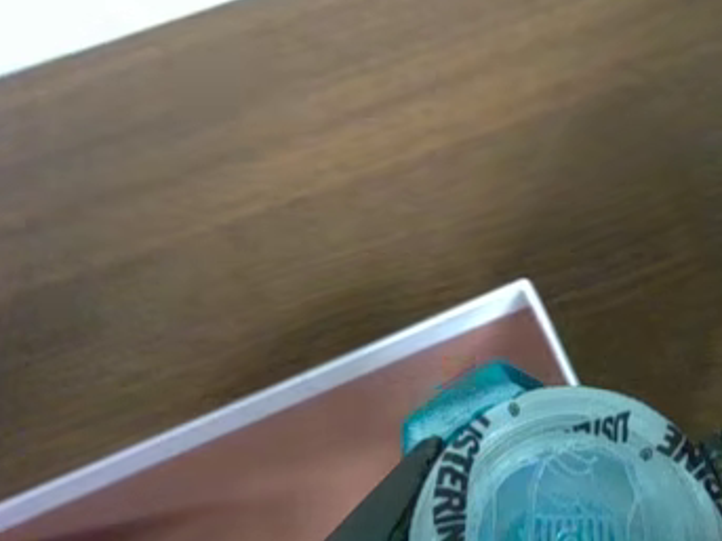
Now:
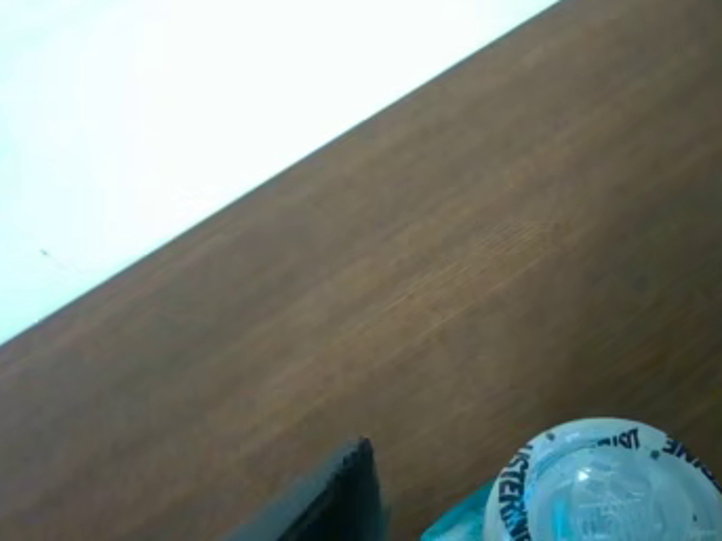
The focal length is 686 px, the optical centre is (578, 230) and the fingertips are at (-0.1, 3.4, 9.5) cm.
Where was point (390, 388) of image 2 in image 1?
[374, 192]
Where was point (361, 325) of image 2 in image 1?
[360, 132]
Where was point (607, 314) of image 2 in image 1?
[587, 172]
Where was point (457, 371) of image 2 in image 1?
[440, 190]
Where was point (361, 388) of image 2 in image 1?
[346, 186]
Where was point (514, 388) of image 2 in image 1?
[488, 216]
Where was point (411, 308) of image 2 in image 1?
[408, 127]
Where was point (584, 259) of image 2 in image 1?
[577, 119]
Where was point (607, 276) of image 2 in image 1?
[596, 139]
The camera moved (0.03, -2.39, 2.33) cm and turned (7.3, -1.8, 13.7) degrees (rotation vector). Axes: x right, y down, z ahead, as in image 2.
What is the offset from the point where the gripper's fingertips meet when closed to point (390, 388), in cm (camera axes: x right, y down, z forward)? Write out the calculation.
In image 1: (374, 192)
Lens distortion: small
Corrected for the turn = (374, 192) rotated by (-7.3, 1.8, -13.7) degrees = (403, 325)
Disparity in y = 325 - 388 = -63 px
Pixels from centre = 325 - 230 = 95 px
Depth = (focal length × move down - pixels from centre × move ahead) / disparity = (686 × (-2.39) - 95 × 2.33) / (-63) = (-1639.54 - 221.35) / (-63) = -1860.89 / (-63) = 29.5 cm
Right of the camera = (x - centre x) × depth / focal length = (390 - 578) × 29.5 / 686 = -8.1 cm
Down from the camera = (y - centre y) × depth / focal length = (388 - 230) × 29.5 / 686 = 6.8 cm
Offset = (right, down, depth) - fingertips = (-8.1, 6.8, 29.5) - (-0.1, 3.4, 9.5) = (-8.0, 3.4, 20.0) cm
Between the fingers? no
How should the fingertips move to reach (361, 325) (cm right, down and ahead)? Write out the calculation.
In image 1: (360, 132)
Lens distortion: small
Corrected for the turn = (360, 132) rotated by (-7.3, 1.8, -13.7) degrees = (378, 271)
Disparity in y = 271 - 325 = -54 px
Pixels from centre = 271 - 230 = 41 px
Depth = (focal length × move down - pixels from centre × move ahead) / disparity = (686 × (-2.39) - 41 × 2.33) / (-54) = (-1639.54 - 95.53) / (-54) = -1735.07 / (-54) = 32.1 cm
Right of the camera = (x - centre x) × depth / focal length = (361 - 578) × 32.1 / 686 = -10.2 cm
Down from the camera = (y - centre y) × depth / focal length = (325 - 230) × 32.1 / 686 = 4.4 cm
Offset = (right, down, depth) - fingertips = (-10.2, 4.4, 32.1) - (-0.1, 3.4, 9.5) = (-10.1, 1.0, 22.6) cm
Between the fingers? no
